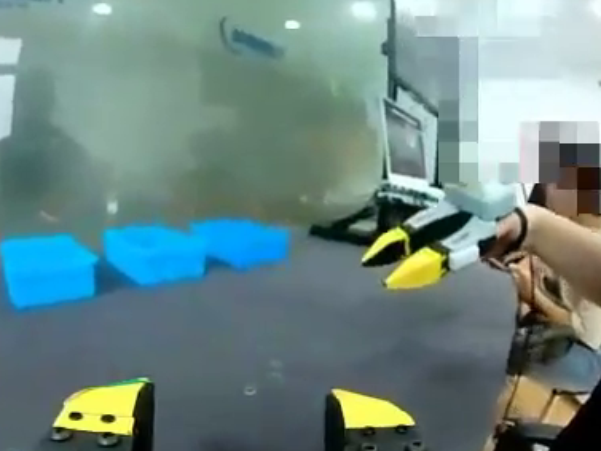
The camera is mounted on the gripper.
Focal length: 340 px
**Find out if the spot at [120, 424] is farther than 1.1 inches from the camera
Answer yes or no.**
Yes

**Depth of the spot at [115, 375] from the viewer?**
I'd estimate 8.7 inches.

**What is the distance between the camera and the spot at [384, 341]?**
I'd estimate 13.6 inches.

